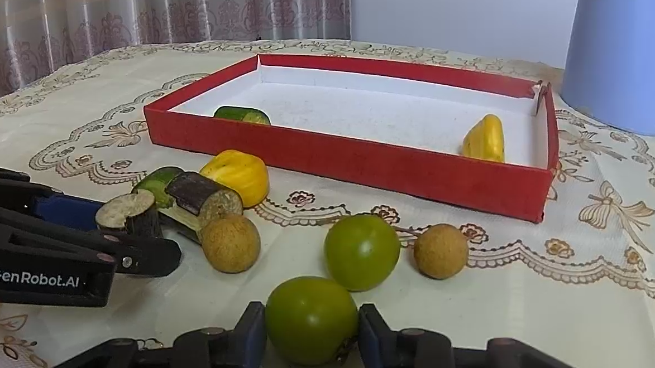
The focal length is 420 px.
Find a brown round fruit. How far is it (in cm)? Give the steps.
Location: (440, 250)
Edge pixels: (440, 224), (440, 279)
Apparent size = 279 - 224 = 55 px
Actual size ≈ 2.6 cm
Depth = focal length × actual size / apparent size = 420 × 2.6 / 55 = 19.9 cm
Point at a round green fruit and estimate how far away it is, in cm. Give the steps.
Location: (310, 313)
Edge pixels: (311, 276), (311, 365)
Apparent size = 365 - 276 = 89 px
Actual size ≈ 3.0 cm
Depth = focal length × actual size / apparent size = 420 × 3.0 / 89 = 14.2 cm
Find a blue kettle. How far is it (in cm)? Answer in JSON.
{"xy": [624, 77], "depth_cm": 33.7}
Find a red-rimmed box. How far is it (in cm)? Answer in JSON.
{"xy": [372, 122], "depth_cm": 35.1}
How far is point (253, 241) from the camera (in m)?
0.200
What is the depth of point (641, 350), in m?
0.140
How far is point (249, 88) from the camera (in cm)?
45.5
